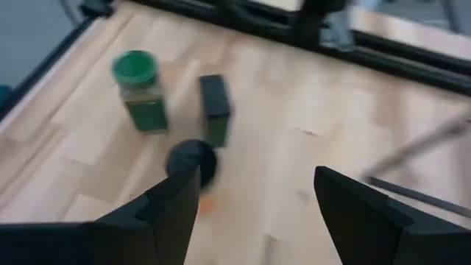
The breadth of the green jar @ (x=135, y=65) is about 1.7in.
